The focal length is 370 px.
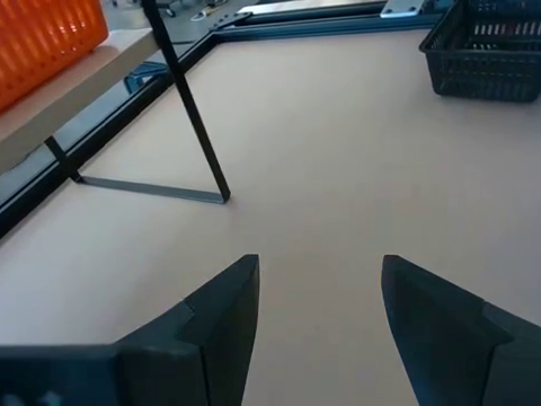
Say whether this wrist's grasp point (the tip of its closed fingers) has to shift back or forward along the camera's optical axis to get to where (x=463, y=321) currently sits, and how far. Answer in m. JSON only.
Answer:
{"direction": "back", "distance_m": 0.045}

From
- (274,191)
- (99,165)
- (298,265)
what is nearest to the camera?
(298,265)

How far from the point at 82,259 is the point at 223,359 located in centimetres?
29.7

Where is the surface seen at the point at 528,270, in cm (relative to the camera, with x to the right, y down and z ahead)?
(15.5, 4.0, 21.0)

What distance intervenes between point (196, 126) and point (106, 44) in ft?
0.256

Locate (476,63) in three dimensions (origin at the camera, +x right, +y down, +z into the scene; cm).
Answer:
(17.9, -12.1, 30.8)

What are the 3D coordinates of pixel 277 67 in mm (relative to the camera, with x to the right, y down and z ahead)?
(10, -184, 496)

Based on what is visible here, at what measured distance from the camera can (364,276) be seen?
0.778ft

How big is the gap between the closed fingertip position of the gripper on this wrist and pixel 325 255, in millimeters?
152

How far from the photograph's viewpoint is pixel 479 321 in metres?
0.063

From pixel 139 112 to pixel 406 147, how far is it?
1.191 ft

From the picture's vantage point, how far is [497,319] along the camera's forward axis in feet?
0.210

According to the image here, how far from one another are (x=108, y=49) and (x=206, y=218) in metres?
0.149

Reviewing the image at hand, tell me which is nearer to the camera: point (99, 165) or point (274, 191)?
point (274, 191)

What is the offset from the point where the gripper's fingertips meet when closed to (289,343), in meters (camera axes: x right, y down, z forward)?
(-0.004, 0.065, 0.112)

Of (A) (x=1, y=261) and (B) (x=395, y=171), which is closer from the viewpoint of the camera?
(B) (x=395, y=171)

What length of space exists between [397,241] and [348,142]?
0.124 meters

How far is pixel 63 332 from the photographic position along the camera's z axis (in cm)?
27.5

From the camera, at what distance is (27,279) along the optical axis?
326 mm

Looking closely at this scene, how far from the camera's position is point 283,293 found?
0.246 meters

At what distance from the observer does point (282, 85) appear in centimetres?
45.4

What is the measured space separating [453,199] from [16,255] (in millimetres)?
388

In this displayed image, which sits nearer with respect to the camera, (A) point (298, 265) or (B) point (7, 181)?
(A) point (298, 265)

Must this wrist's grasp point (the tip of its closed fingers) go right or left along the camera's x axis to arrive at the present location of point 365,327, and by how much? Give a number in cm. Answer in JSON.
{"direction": "right", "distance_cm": 4.1}

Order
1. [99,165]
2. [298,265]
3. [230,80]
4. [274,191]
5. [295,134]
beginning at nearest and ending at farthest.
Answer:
[298,265] < [274,191] < [295,134] < [99,165] < [230,80]

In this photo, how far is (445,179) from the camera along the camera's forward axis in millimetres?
276

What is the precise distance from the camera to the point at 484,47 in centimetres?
39.7
